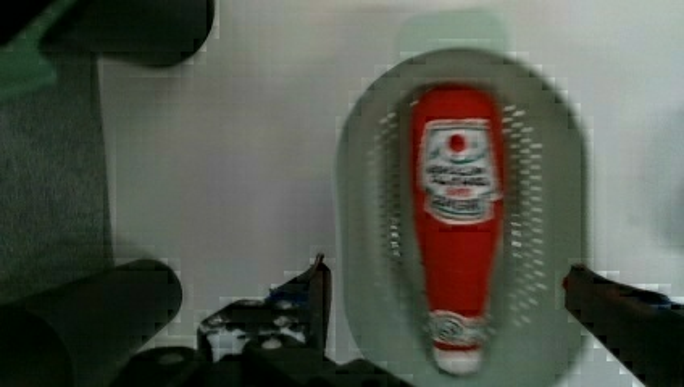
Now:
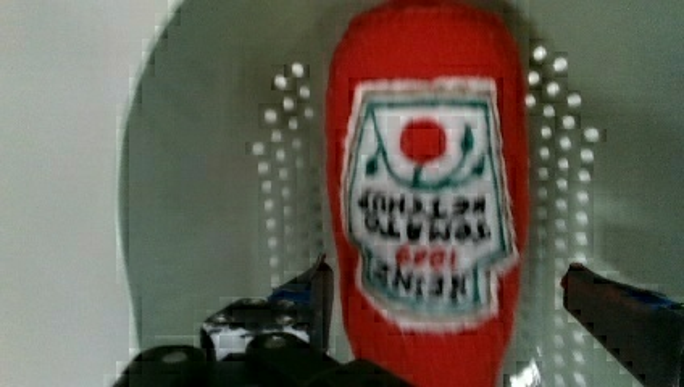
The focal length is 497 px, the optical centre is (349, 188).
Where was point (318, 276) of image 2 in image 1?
on the gripper
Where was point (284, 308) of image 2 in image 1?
on the gripper
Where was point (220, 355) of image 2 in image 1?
on the gripper
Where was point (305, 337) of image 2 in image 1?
on the gripper
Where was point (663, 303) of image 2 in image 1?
on the gripper
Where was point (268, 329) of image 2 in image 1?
on the gripper
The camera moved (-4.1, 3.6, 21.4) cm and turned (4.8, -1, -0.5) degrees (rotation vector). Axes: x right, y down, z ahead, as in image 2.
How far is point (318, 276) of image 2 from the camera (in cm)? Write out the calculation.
Same point in image 1: it moves with the camera, so can't triangulate
Depth ≈ 14.5 cm
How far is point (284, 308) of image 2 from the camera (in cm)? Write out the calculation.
Same point in image 1: it moves with the camera, so can't triangulate
Depth ≈ 12.1 cm
